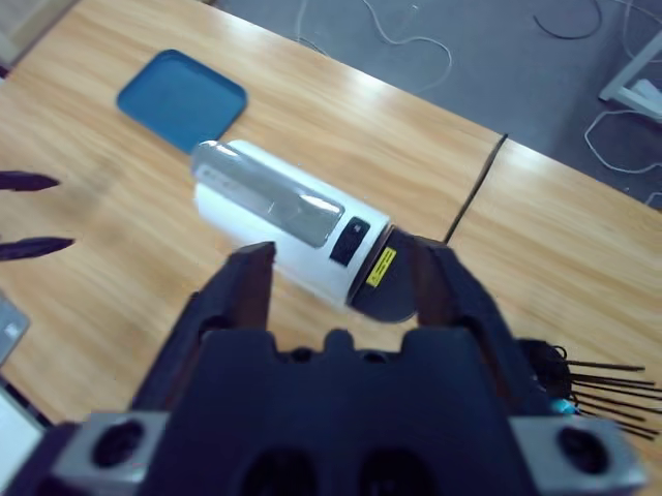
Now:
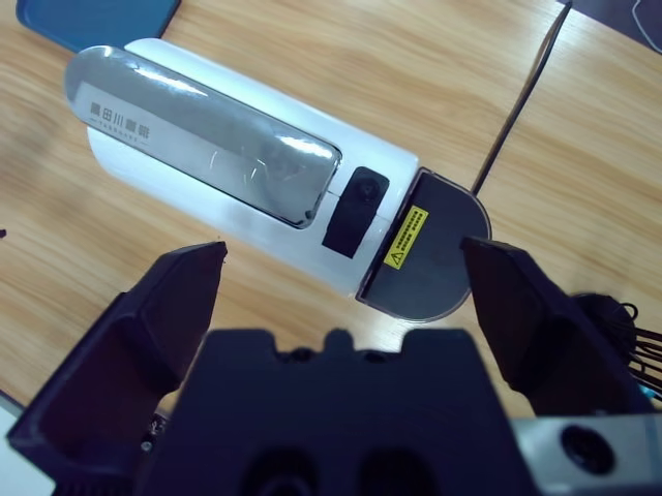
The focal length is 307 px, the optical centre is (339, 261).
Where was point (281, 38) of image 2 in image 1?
[307, 143]
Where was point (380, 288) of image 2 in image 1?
[363, 300]
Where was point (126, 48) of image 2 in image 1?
[228, 144]
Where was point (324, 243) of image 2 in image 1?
[331, 256]
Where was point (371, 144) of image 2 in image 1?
[362, 207]
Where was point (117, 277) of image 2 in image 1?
[155, 300]
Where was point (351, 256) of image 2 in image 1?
[346, 265]
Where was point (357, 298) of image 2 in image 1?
[348, 304]
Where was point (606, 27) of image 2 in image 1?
[533, 151]
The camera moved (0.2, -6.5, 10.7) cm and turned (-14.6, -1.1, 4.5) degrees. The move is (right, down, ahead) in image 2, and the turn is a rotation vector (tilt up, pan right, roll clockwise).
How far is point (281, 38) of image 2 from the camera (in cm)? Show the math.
Match in image 1: (307, 143)
Lens distortion: small
Corrected for the turn = (307, 143) rotated by (14.6, 1.1, -4.5) degrees = (295, 45)
Parallax in x = 295 − 281 = 14 px
Pixels from centre = 295 − 339 = -44 px
Depth = (focal length × move right − pixels from centre × move ahead) / parallax = (307 × 0.2 − (-44) × 10.7) / 14 = (61.4 − (-470.8)) / 14 = 532.2 / 14 = 38.0 cm
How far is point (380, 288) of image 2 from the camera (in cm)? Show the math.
Match in image 1: (363, 300)
Lens distortion: small
Corrected for the turn = (363, 300) rotated by (14.6, 1.1, -4.5) degrees = (369, 219)
Parallax in y = 219 − 288 = -69 px
Pixels from centre = 219 − 261 = -42 px
Depth = (focal length × move down − pixels from centre × move ahead) / parallax = (307 × (-6.5) − (-42) × 10.7) / (-69) = (-1995.5 − (-449.4)) / (-69) = -1546.1 / (-69) = 22.4 cm
